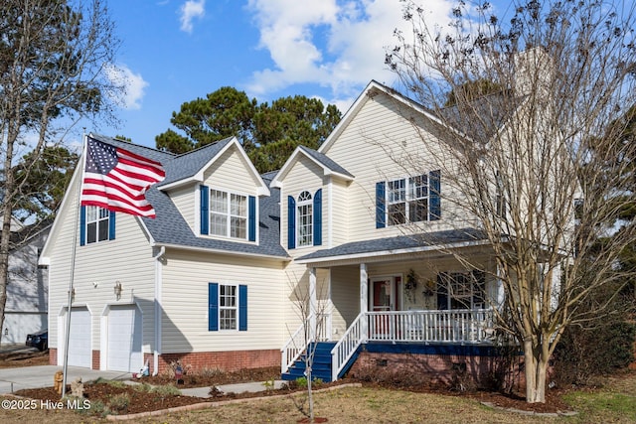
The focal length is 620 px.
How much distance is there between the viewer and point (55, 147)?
85.7 feet

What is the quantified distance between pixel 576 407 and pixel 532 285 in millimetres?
2814

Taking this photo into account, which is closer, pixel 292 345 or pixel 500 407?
pixel 500 407

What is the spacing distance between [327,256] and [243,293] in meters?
3.41

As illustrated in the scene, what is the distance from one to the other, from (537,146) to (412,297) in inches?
295

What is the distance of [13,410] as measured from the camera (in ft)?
40.7

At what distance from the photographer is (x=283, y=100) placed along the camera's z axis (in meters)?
41.2

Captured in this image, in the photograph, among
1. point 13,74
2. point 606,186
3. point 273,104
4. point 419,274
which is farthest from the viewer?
point 273,104

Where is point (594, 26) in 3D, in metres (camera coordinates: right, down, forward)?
(5.42, -3.64, 12.15)

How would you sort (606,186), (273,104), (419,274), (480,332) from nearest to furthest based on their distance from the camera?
(606,186) → (480,332) → (419,274) → (273,104)

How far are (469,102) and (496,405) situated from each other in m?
6.33

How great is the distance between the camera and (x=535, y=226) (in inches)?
559

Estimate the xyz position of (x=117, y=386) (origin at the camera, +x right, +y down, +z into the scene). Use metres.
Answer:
(-4.82, 4.21, 14.94)

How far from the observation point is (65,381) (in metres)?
13.2

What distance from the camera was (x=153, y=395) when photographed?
13.7 m

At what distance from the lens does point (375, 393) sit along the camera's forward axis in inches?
577

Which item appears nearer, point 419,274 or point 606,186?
point 606,186

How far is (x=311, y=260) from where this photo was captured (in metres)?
19.4

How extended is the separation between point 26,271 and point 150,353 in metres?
25.2

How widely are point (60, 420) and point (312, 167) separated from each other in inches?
472

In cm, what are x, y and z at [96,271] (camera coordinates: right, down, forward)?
(-735, 198, 2061)

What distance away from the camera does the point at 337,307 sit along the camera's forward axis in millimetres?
20359

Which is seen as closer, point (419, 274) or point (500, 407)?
point (500, 407)
